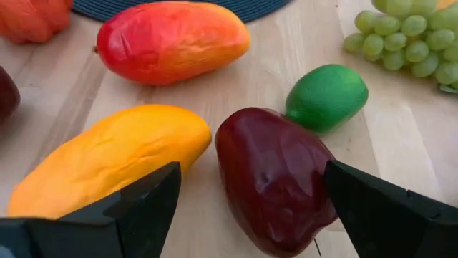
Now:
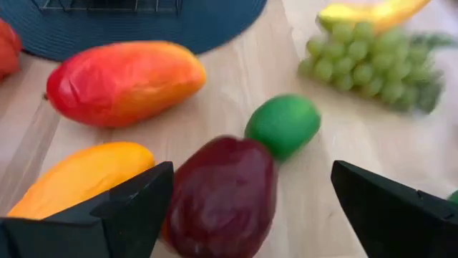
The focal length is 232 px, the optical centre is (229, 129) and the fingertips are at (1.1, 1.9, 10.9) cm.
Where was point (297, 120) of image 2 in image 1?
[346, 88]
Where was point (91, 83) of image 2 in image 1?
[140, 37]
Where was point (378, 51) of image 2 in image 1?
[436, 28]
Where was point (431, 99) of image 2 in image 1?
out of view
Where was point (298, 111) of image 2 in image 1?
[348, 79]
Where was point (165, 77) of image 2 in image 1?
[211, 37]
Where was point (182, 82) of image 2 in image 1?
[226, 45]
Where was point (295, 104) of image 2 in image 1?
[344, 73]
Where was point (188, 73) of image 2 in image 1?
[233, 36]
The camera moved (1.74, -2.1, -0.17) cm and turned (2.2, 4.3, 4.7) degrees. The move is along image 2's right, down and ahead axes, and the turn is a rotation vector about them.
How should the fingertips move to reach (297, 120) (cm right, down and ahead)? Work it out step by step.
Same point in image 1: (346, 88)
Lens distortion: small
Corrected for the turn = (346, 88) rotated by (-2.2, -4.3, -4.7) degrees = (321, 90)
Parallax in y = 90 - 120 = -30 px
Pixels from centre = 90 - 129 = -39 px
Depth = (focal length * move down - pixels from centre * move ahead) / parallax = (232 * (-2.1) - (-39) * (-0.17)) / (-30) = (-487.2 - 6.63) / (-30) = -493.83 / (-30) = 16.5 cm
Right of the camera = (x - centre x) * depth / focal length = (297 - 229) * 16.5 / 232 = 4.8 cm
Down from the camera = (y - centre y) * depth / focal length = (120 - 129) * 16.5 / 232 = -0.6 cm
From the fingertips = (right, down, depth) - fingertips = (4.8, -0.6, 16.5) - (1.1, 1.9, 10.9) = (3.7, -2.5, 5.6) cm
Between the fingers? no
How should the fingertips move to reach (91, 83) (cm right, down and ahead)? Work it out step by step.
Same point in image 1: (140, 37)
Lens distortion: small
Corrected for the turn = (140, 37) rotated by (-2.2, -4.3, -4.7) degrees = (114, 53)
Parallax in y = 53 - 83 = -30 px
Pixels from centre = 53 - 129 = -76 px
Depth = (focal length * move down - pixels from centre * move ahead) / parallax = (232 * (-2.1) - (-76) * (-0.17)) / (-30) = (-487.2 - 12.92) / (-30) = -500.12 / (-30) = 16.7 cm
Right of the camera: about -10.1 cm
Down from the camera: about -3.4 cm
From the fingertips = (right, down, depth) - fingertips = (-10.1, -3.4, 16.7) - (1.1, 1.9, 10.9) = (-11.2, -5.3, 5.8) cm
Between the fingers? no
